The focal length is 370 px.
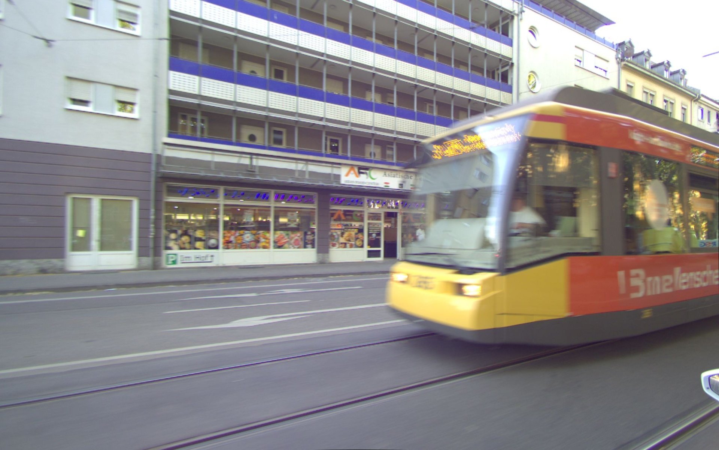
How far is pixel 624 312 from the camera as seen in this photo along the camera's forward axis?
4585mm

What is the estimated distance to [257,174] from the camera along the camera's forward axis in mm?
13476

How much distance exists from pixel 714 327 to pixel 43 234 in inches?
653

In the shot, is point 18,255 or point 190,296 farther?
point 18,255

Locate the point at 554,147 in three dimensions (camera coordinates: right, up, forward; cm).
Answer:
(222, 89, 426)

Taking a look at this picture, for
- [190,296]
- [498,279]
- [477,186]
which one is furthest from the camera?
[190,296]

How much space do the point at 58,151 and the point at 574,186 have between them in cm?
1415

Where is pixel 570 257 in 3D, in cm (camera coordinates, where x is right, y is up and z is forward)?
(237, -33, 421)

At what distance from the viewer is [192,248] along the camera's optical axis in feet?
44.6

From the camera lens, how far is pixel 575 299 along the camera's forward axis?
4255 mm

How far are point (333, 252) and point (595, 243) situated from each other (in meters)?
12.7

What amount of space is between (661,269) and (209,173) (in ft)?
43.9

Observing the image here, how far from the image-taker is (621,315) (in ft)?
14.9

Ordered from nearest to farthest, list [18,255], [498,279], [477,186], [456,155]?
[498,279] < [477,186] < [456,155] < [18,255]

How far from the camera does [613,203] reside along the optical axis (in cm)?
456

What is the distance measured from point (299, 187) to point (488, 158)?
38.3 ft

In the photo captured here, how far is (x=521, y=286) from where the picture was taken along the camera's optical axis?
4.09 metres

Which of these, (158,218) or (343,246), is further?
(343,246)

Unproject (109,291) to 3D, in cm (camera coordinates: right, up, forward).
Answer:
(-707, -171, 1031)

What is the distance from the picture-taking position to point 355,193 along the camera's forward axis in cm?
1700

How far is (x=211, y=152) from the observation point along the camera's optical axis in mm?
12934

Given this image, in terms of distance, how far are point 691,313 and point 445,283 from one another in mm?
4079
